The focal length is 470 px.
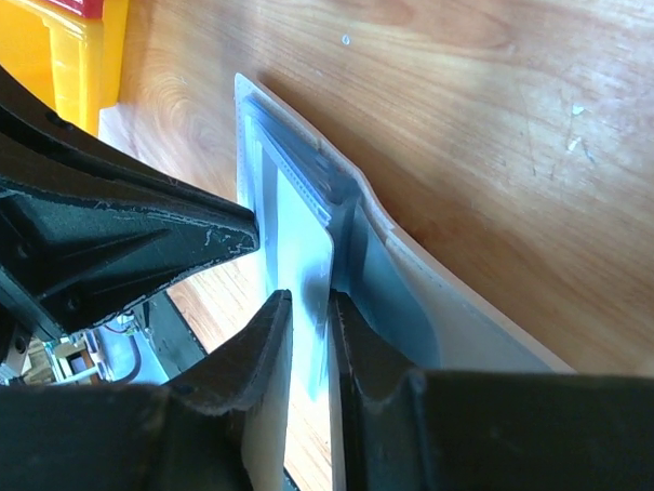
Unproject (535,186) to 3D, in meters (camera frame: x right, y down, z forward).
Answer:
(0.045, -0.013, 0.103)

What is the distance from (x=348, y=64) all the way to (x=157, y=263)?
0.322ft

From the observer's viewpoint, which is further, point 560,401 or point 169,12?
point 169,12

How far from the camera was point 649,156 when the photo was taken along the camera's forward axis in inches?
3.32

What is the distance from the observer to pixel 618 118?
8.6 centimetres

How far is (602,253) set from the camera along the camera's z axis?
0.096 meters

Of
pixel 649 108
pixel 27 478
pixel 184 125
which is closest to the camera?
pixel 27 478

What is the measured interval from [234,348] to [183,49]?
180 millimetres

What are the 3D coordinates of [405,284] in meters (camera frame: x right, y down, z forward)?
(0.021, 0.011, 0.126)

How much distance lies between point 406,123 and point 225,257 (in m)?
0.089

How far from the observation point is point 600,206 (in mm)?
93

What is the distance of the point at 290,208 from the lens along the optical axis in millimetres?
150

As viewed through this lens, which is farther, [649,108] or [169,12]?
[169,12]

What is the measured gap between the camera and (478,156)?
111 mm

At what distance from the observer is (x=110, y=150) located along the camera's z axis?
162 mm

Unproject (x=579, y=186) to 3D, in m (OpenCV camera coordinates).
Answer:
(0.051, -0.012, 0.095)

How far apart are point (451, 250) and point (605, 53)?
0.058 metres

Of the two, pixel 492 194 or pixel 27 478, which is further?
pixel 492 194

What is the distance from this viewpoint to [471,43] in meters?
0.104

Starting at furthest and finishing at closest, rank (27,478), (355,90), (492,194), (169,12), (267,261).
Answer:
(169,12) > (267,261) > (355,90) > (492,194) > (27,478)

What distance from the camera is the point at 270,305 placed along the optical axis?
0.124 m

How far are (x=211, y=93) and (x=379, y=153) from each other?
109 millimetres

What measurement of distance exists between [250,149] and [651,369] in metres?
0.135
